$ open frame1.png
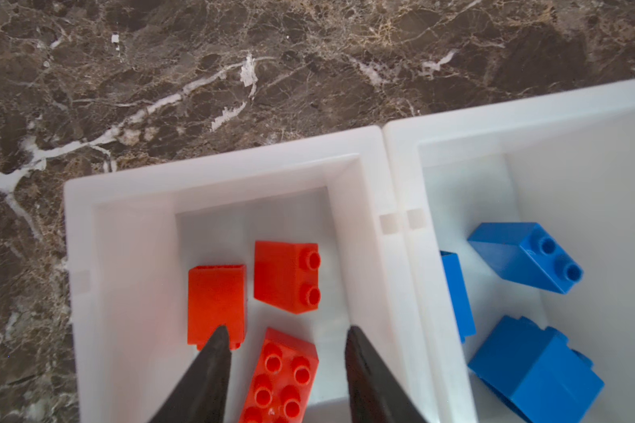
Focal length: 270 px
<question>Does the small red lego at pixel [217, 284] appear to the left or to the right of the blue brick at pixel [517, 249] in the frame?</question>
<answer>left</answer>
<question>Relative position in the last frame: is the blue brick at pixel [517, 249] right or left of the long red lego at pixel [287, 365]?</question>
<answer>right</answer>
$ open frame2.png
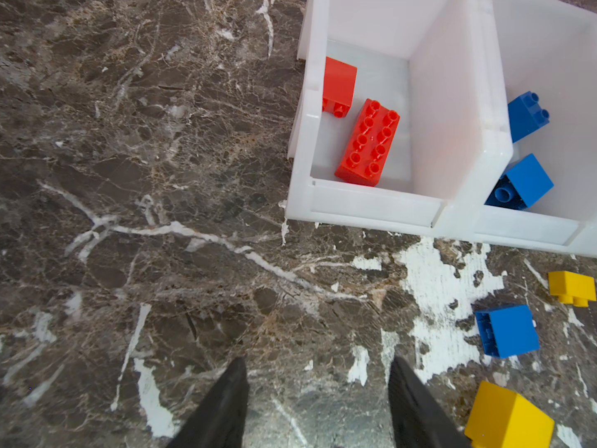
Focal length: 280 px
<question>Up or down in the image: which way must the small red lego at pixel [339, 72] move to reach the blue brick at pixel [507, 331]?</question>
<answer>down</answer>
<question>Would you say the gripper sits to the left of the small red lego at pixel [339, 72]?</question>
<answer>yes</answer>
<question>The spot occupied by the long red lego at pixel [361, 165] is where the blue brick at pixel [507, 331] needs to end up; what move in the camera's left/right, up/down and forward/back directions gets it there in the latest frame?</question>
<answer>11.2 cm to the left, then 11.8 cm up, then 0.1 cm forward</answer>
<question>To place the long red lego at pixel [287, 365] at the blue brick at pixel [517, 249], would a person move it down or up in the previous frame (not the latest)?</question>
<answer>up</answer>
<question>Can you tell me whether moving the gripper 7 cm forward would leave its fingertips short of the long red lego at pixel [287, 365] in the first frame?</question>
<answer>no</answer>
